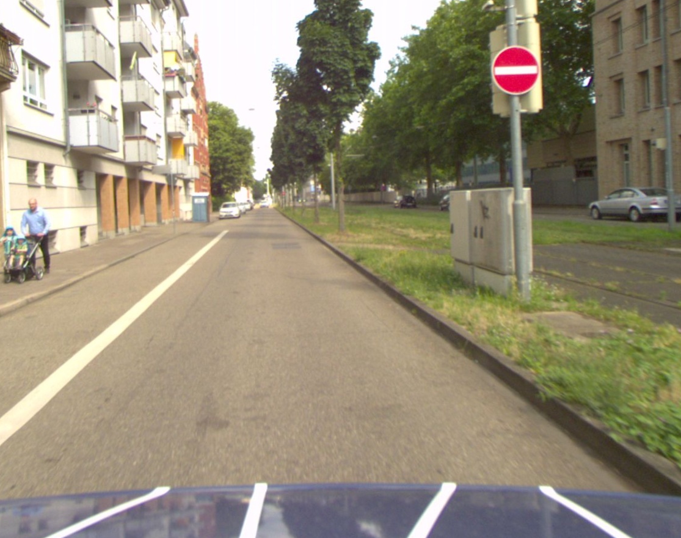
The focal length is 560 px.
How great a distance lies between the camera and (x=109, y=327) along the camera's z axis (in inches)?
295

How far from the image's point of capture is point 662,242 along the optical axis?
15693mm

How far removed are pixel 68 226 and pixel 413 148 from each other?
172 ft

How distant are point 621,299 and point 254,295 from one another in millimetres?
5527

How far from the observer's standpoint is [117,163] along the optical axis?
23365 millimetres

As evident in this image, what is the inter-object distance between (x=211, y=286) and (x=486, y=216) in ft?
18.1

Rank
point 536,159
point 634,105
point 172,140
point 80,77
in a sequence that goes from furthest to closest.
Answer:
1. point 536,159
2. point 172,140
3. point 634,105
4. point 80,77

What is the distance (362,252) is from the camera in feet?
47.7

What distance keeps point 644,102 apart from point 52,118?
93.7ft

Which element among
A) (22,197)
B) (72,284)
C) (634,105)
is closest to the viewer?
(72,284)

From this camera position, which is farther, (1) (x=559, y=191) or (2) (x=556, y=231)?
(1) (x=559, y=191)

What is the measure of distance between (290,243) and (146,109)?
1235 centimetres

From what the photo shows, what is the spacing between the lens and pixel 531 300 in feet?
27.4

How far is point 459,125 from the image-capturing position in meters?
37.5

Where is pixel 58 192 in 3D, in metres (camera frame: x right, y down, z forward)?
(-9.05, -2.38, 16.38)

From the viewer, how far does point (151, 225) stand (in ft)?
105

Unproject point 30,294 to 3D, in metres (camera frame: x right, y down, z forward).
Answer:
(-6.03, 0.52, 10.07)

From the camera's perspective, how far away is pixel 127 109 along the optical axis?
84.3 ft

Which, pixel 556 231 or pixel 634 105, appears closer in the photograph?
pixel 556 231

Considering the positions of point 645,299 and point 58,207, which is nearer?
point 645,299

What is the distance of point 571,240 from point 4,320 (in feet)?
48.1

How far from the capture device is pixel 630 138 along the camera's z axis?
3131 centimetres

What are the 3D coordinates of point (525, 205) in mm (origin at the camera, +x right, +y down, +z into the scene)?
(13287, -4967, 43779)
